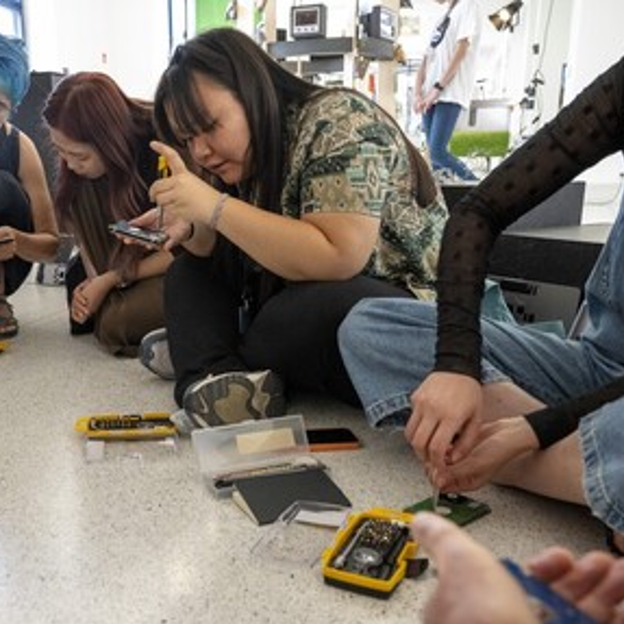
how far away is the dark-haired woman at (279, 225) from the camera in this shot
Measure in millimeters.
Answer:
1909mm
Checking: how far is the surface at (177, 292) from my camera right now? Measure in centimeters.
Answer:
224.9cm
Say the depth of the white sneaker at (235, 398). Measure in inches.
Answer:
78.7in
